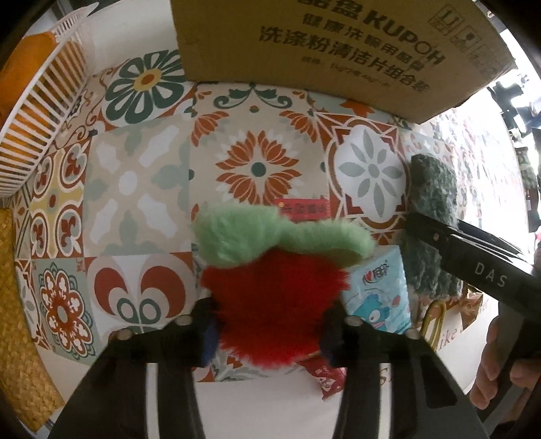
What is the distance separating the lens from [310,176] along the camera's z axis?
0.137 m

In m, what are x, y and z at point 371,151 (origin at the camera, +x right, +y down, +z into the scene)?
(0.085, -0.064, 0.147)

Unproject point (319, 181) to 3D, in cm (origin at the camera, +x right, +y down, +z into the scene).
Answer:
(3.6, -3.3, 13.8)

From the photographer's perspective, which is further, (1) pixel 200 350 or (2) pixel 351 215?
(2) pixel 351 215

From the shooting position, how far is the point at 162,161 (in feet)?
0.403

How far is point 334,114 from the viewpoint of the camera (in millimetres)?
144

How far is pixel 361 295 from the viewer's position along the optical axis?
0.110 m

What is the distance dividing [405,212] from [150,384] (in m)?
0.256

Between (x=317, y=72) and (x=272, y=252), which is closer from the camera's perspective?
(x=272, y=252)

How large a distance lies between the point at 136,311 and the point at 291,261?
0.113 metres

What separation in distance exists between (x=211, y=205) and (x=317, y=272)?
7.7cm

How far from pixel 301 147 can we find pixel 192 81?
0.101m

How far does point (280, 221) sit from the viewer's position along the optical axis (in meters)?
0.086

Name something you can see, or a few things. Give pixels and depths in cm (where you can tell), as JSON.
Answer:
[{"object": "tablecloth", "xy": [142, 189], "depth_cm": 12.0}, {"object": "light blue tissue pack", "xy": [379, 294], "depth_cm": 11.0}, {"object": "brown cardboard box", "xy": [338, 44]}, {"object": "small red tag", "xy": [301, 209], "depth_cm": 13.5}, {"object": "glove", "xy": [433, 203], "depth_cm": 12.9}, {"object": "fuzzy red plush strawberry", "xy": [274, 304], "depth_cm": 8.3}]

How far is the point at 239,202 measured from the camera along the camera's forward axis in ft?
0.425

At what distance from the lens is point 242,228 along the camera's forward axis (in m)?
0.083

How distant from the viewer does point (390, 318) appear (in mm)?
111

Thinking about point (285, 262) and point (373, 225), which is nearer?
point (285, 262)
